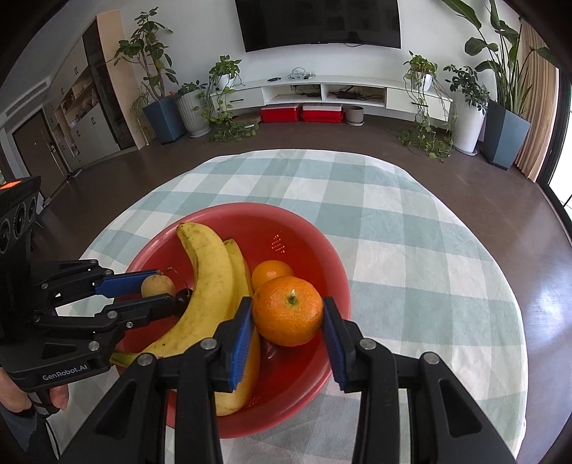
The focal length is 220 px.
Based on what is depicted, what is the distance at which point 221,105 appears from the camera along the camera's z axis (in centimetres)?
158.9

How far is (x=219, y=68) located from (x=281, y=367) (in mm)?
2140

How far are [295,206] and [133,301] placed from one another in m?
0.215

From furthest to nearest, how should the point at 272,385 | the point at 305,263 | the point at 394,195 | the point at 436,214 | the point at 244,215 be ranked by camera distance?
the point at 394,195 → the point at 436,214 → the point at 244,215 → the point at 305,263 → the point at 272,385

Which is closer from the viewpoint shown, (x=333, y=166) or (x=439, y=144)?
(x=333, y=166)

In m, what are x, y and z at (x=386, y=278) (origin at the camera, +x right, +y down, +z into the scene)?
(0.096, 0.030, 0.195)

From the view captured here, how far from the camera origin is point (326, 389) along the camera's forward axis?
5.54 inches

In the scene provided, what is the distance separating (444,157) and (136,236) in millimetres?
1790

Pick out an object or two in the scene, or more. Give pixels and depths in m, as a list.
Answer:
- orange [288,311]: 0.101 m
- red bowl [307,239]: 0.170 m
- round table [411,250]: 0.211 m

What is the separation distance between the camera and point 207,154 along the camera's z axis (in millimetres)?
1580

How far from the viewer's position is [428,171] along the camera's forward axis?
1.106 metres

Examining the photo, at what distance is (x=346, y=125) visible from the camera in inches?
63.05

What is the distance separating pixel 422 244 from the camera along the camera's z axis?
213 mm

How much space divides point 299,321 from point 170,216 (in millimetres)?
287

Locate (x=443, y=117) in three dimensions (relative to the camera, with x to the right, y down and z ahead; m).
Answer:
(1.185, -0.990, 1.115)

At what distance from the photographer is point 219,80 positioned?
145.9 cm

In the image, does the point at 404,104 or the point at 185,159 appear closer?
the point at 404,104

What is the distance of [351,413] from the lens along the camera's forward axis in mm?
125
